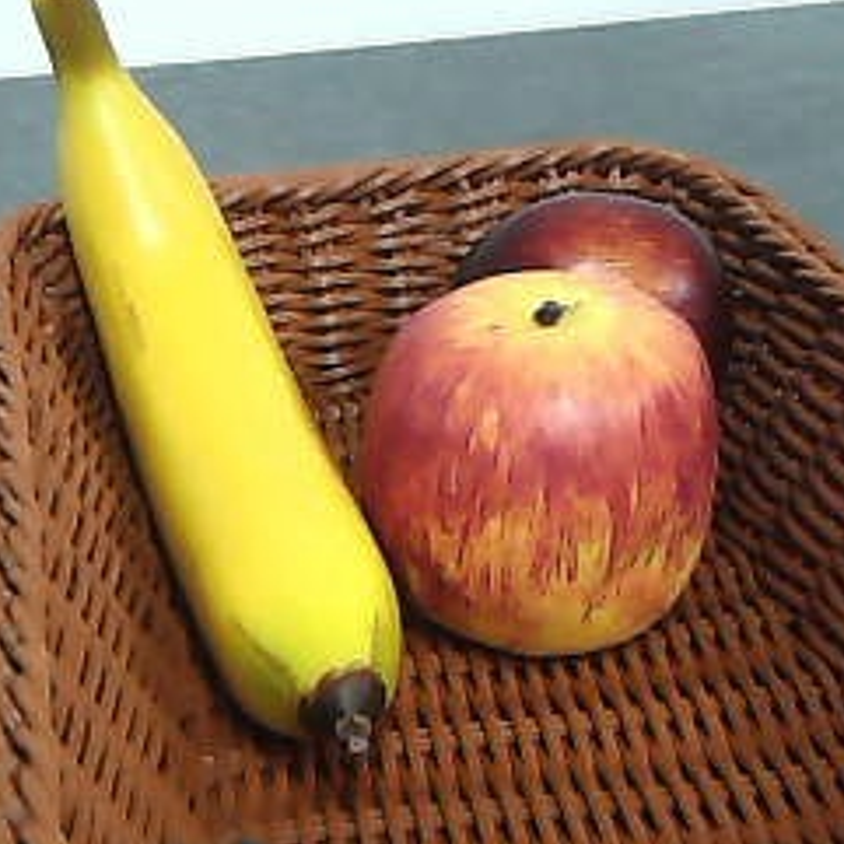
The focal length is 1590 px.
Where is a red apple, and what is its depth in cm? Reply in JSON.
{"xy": [537, 460], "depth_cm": 29.1}
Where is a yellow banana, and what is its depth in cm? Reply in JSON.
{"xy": [204, 372], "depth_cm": 33.4}
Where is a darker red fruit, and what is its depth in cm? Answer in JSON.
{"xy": [607, 243], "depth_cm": 35.1}
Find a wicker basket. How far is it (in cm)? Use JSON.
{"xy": [120, 831], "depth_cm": 25.0}
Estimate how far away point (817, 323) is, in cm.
34.5
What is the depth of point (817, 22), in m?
0.715
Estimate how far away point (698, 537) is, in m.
0.313
